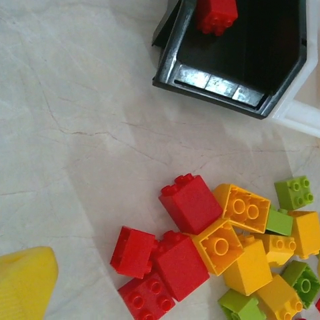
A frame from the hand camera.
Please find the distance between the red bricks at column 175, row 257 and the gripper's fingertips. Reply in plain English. I'd put it at 11.1 centimetres.
